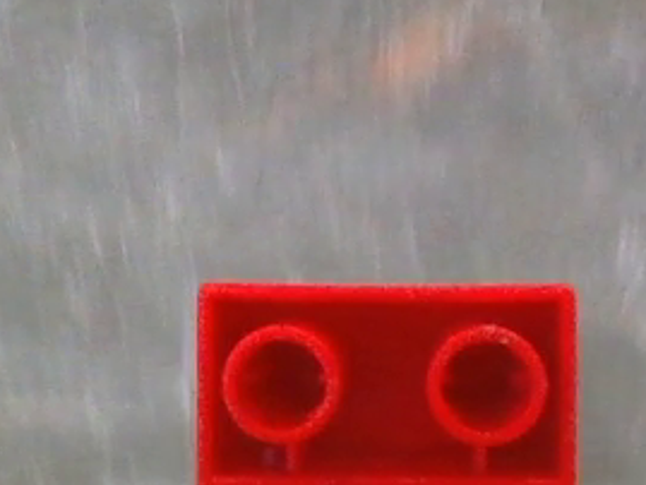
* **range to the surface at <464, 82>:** 6.5 inches.
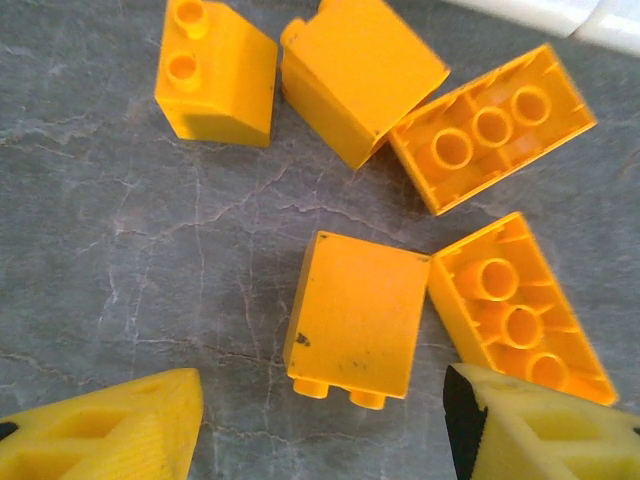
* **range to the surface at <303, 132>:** 5.5 inches.
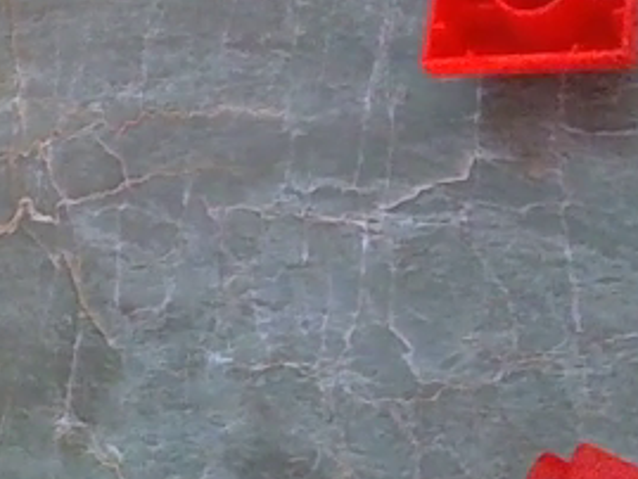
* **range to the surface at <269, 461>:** 6.8 inches.
